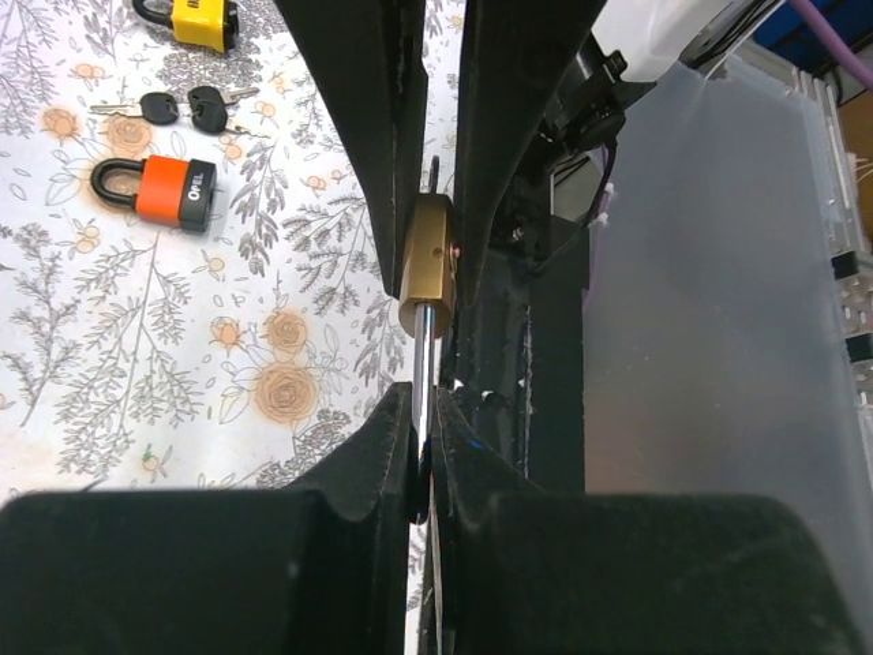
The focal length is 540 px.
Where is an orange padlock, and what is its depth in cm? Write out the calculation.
Location: (178, 187)
Endpoints: (90, 178), (211, 198)
Size in the image = √((211 − 90)² + (198 − 178)²) = 123 px
Physical size ≈ 7.5 cm
Distance = focal length × physical size / size in the image = 540 × 7.5 / 123 = 32.9 cm
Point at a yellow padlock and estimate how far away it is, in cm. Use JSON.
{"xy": [208, 23], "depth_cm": 37.3}
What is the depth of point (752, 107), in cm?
68.3
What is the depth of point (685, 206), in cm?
57.2
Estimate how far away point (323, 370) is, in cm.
36.6
